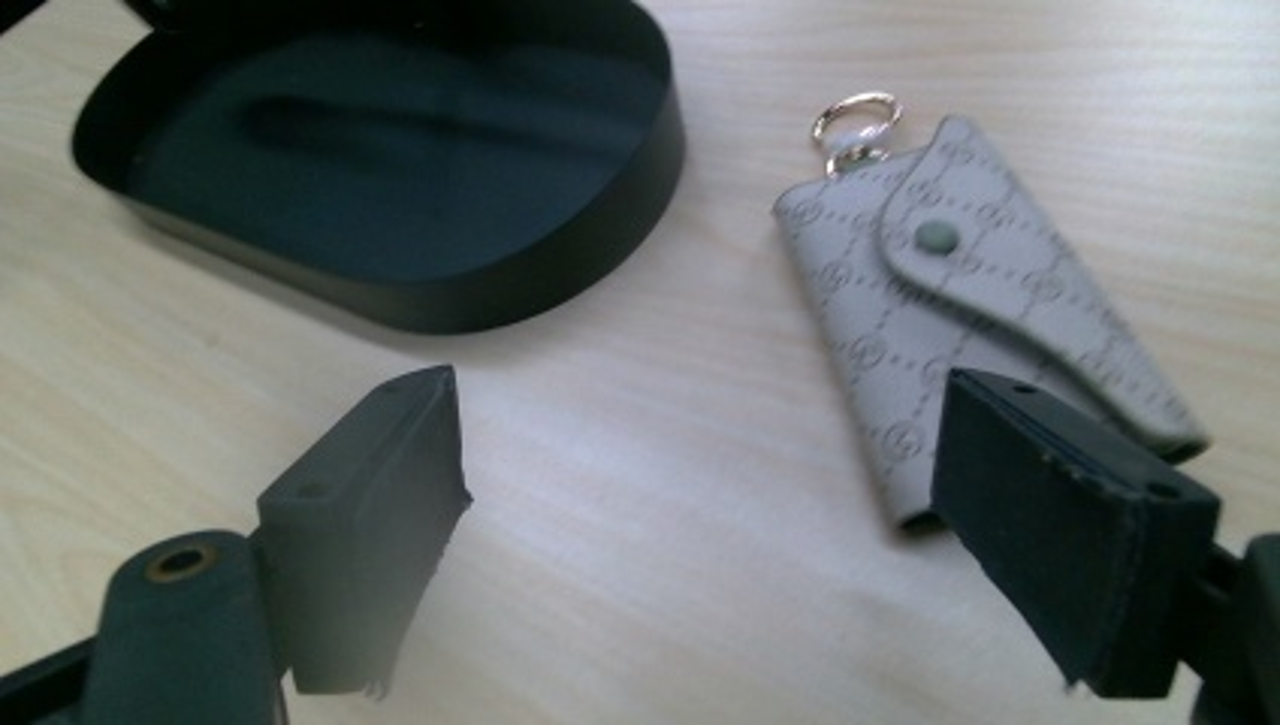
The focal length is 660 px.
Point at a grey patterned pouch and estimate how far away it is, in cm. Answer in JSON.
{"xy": [952, 285], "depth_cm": 15.5}
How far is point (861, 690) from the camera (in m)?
0.141
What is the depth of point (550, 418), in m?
0.194
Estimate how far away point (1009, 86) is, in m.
0.221
